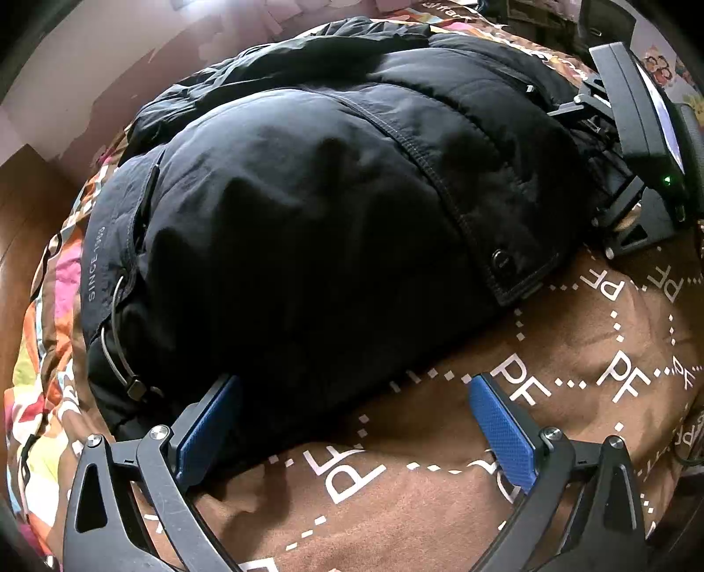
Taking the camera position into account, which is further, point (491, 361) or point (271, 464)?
point (491, 361)

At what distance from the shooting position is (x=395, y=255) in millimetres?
111

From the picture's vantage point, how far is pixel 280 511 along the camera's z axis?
0.08 metres

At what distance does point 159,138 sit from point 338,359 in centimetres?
27.3

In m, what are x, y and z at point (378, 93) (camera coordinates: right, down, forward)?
(0.017, -0.142, 0.148)

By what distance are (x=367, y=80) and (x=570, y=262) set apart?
8.94 inches

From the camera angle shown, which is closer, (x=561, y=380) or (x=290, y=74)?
(x=561, y=380)

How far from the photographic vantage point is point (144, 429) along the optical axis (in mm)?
82

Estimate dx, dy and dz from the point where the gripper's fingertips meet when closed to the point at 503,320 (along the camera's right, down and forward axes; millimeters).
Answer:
(81, -21, 0)

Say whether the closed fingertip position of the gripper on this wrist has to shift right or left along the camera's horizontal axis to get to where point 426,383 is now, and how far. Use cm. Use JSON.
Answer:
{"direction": "right", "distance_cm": 3.5}

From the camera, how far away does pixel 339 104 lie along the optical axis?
0.13m

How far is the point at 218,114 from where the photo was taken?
0.420 ft

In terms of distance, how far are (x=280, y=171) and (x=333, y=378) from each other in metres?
0.09

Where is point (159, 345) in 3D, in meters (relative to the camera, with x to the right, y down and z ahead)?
(-0.079, 0.020, 0.088)

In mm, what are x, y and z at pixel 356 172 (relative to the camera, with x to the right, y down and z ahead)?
(1, -53, 106)

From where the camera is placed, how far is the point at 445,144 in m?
0.12

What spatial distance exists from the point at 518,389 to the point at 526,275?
6.0 centimetres

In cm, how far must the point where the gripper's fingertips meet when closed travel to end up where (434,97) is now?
17.3

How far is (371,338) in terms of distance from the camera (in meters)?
0.11

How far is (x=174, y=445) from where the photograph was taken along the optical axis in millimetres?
60

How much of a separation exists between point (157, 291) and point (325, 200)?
3.05 inches

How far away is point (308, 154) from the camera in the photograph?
103 mm

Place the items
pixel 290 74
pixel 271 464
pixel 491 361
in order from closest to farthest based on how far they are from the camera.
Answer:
pixel 271 464 → pixel 491 361 → pixel 290 74

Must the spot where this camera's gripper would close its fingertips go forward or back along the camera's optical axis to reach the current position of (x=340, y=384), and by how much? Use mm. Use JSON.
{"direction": "back", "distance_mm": 23}

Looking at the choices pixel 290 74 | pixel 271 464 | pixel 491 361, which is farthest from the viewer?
pixel 290 74

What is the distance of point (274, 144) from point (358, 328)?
8.9 cm

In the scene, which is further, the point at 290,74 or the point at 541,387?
the point at 290,74
